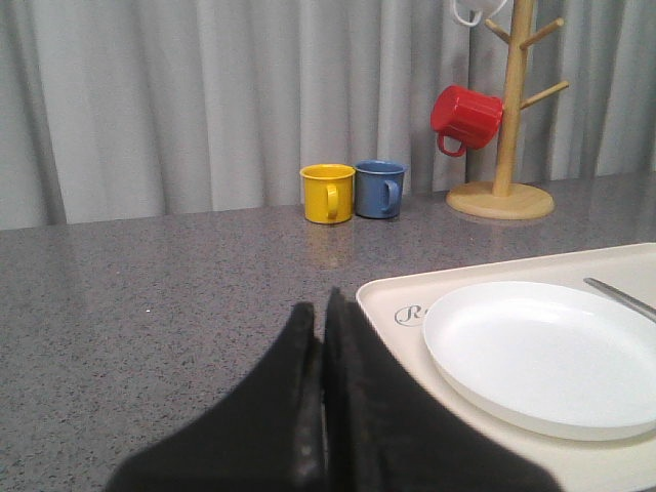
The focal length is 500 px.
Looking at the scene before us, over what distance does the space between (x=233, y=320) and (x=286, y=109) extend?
383 mm

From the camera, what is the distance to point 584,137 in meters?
0.88

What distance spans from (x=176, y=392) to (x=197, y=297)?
0.14 metres

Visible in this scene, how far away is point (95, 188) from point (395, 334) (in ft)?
1.60

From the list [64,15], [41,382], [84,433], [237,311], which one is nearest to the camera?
[84,433]

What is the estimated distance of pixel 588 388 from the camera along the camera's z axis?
35.9 cm

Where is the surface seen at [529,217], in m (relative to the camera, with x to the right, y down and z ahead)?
(0.277, -0.007, 0.699)

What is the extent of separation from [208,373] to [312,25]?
0.50 m

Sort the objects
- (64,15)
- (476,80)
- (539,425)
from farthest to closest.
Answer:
(476,80) → (64,15) → (539,425)

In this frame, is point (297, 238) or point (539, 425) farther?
point (297, 238)

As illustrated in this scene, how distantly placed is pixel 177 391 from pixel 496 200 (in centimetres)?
54.1

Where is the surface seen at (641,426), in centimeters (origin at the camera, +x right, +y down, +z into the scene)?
(19.0, 12.4, 30.7)

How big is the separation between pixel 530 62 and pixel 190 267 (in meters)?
0.60

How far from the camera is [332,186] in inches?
26.25

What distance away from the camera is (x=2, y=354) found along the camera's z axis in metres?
0.42

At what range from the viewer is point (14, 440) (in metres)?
0.33

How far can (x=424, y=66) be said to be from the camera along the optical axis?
0.78 m

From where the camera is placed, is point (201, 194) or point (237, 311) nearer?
point (237, 311)

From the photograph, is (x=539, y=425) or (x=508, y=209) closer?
(x=539, y=425)

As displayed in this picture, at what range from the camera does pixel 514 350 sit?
0.41m

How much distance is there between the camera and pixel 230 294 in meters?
0.51

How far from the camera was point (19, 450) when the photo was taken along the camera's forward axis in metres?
0.32

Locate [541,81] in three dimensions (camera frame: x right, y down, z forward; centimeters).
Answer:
(34.5, -23.0, 82.1)
